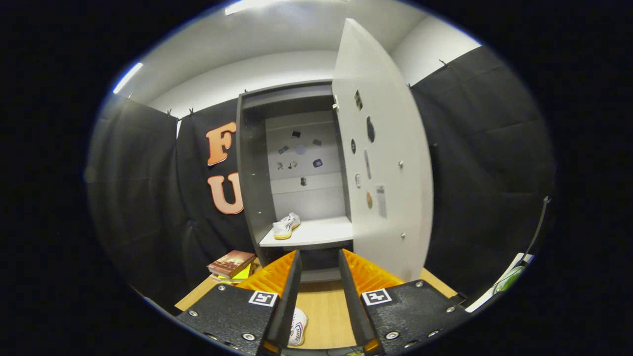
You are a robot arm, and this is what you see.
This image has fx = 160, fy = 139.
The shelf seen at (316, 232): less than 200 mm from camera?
no
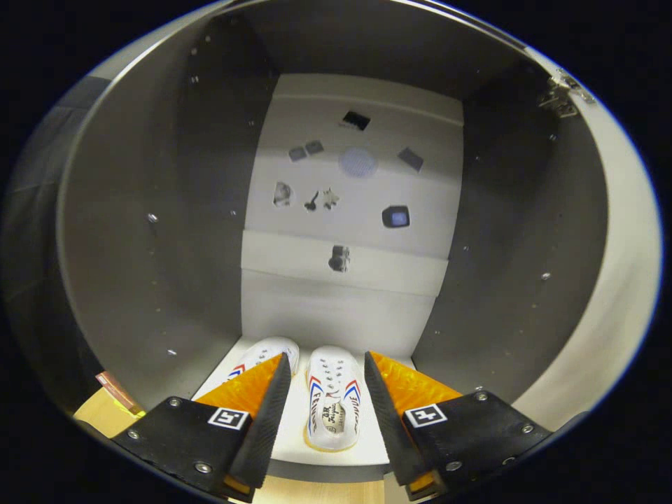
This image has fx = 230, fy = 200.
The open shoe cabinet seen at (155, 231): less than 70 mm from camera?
no
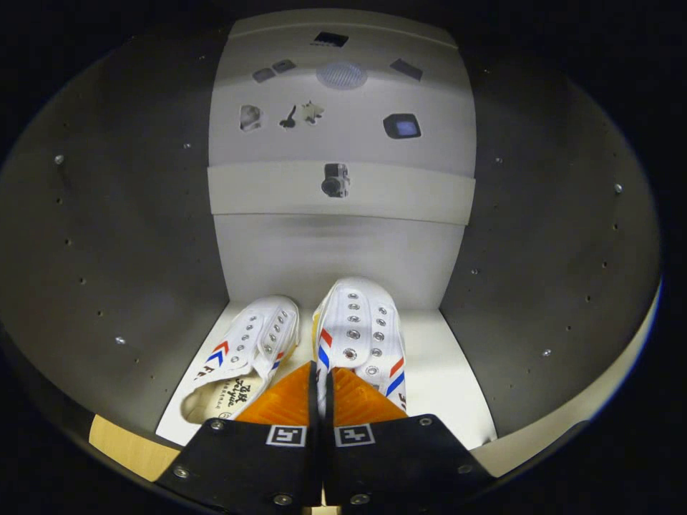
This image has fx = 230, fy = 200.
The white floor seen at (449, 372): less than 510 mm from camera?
yes
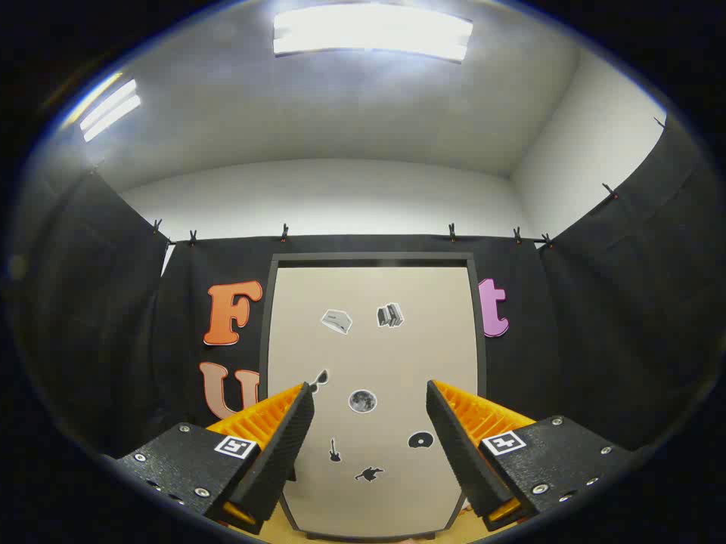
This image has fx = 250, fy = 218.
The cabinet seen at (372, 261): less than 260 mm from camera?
no
